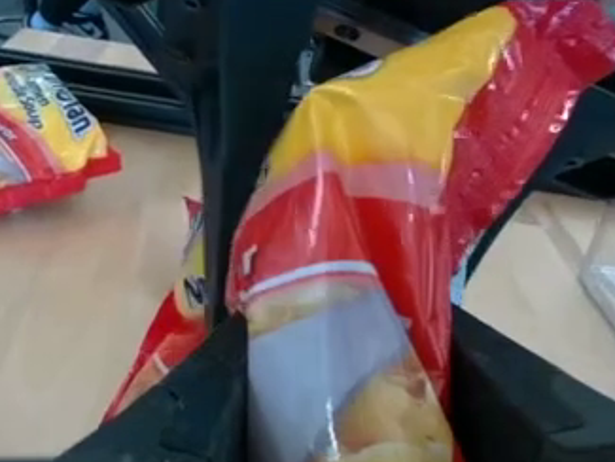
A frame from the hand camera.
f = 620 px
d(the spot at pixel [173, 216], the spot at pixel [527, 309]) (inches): 8.9
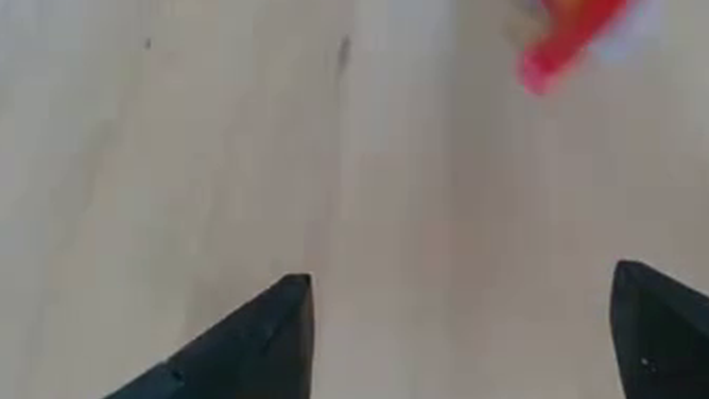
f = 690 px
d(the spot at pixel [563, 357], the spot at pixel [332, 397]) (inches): 3.3
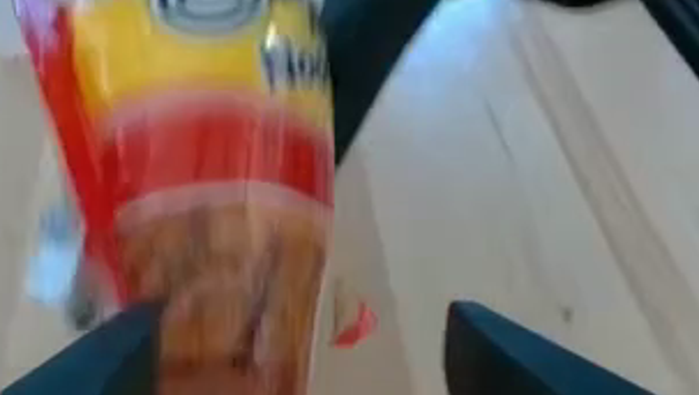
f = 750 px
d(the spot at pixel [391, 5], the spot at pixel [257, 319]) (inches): 3.3
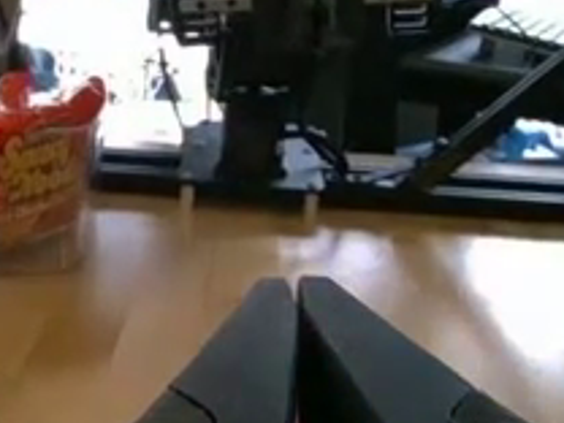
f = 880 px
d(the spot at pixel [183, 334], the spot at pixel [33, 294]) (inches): 4.3
